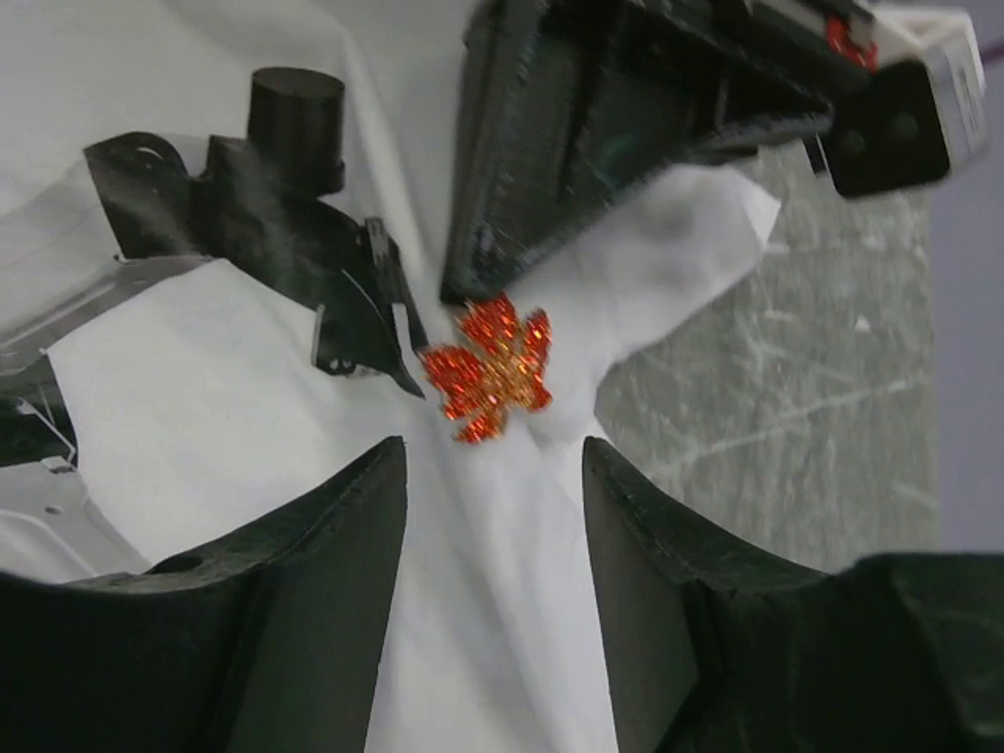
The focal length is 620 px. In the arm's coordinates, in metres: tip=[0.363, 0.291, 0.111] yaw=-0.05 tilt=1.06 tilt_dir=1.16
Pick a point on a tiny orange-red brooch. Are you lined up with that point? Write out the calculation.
Tiny orange-red brooch: at (487, 377)
Where the gripper would land, going straight down: (453, 446)
Offset right in the image ≈ 0.009 m
Offset up in the image ≈ 0.018 m
Image right, in the arm's axes = (cos(yaw), sin(yaw)) = (cos(-0.05), sin(-0.05)) = (0.999, -0.050)
Image up, in the arm's axes = (-sin(yaw), cos(yaw)) = (0.050, 0.999)
Move = offset right · image right + offset up · image up = 0.009 · (0.999, -0.050) + 0.018 · (0.050, 0.999) = (0.010, 0.018) m
New position = tip + move = (0.363, 0.291) + (0.010, 0.018) = (0.373, 0.309) m
Distance to move = √(0.010² + 0.018²) = 0.021 m
Lined up (within 0.02 m)? 0.021 ≥ 0.02, so no
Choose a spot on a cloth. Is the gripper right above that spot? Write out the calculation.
Cloth: at (207, 422)
Where the gripper would land, going straight down: (453, 446)
Offset right in the image ≈ -0.053 m
Offset up in the image ≈ 0.005 m
Image right, in the arm's axes = (cos(yaw), sin(yaw)) = (cos(-0.05), sin(-0.05)) = (0.999, -0.050)
Image up, in the arm's axes = (-sin(yaw), cos(yaw)) = (0.050, 0.999)
Move = offset right · image right + offset up · image up = -0.053 · (0.999, -0.050) + 0.005 · (0.050, 0.999) = (-0.053, 0.008) m
New position = tip + move = (0.363, 0.291) + (-0.053, 0.008) = (0.310, 0.299) m
Distance to move = √((-0.053)² + 0.008²) = 0.054 m
Lined up (within 0.02 m)? 0.054 ≥ 0.02, so no
